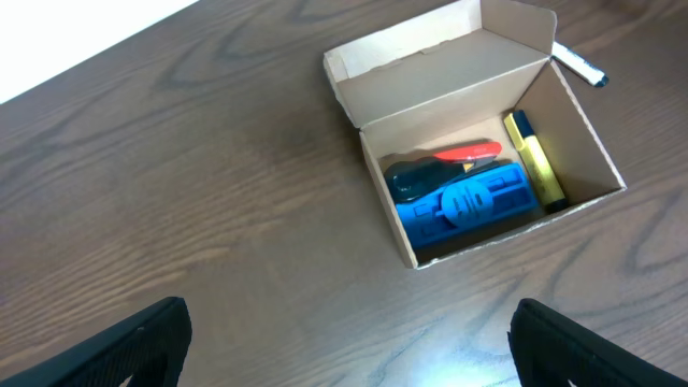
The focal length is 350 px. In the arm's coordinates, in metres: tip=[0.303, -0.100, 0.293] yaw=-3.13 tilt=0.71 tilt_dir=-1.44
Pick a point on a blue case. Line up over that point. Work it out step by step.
Blue case: at (467, 204)
Where the gripper would land: (371, 291)
Gap right in the picture ≈ 0.102 m
Gap up in the picture ≈ 0.090 m
Picture right, in the arm's axes = (cos(yaw), sin(yaw)) = (cos(-3.13), sin(-3.13)) = (-1.000, -0.012)
Picture up, in the arm's axes = (-sin(yaw), cos(yaw)) = (0.012, -1.000)
Move = gap right × picture right + gap up × picture up = 0.102 × (-1.000, -0.012) + 0.090 × (0.012, -1.000) = (-0.101, -0.091) m
Target = tip + move = (0.303, -0.100) + (-0.101, -0.091) = (0.202, -0.191) m
Length of the move = √((-0.101)² + (-0.091)²) = 0.136 m
Lined up before the move (within 0.02 m)? 0.136 ≥ 0.02, so no
